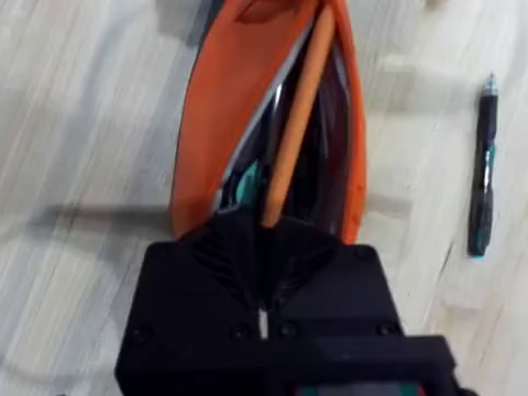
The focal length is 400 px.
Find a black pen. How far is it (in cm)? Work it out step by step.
Position in the image: (482, 190)
Opposite edges: (478, 257), (489, 77)
Apparent span = √((489 − 478)² + (257 − 77)²) = 180 px
Physical span ≈ 14.5 cm
Distance from the camera = focal length × physical span ÷ apparent span = 400 × 14.5 ÷ 180 = 32.2 cm
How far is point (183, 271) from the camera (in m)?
0.136
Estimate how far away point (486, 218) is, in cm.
32.1
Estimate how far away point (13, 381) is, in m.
0.254
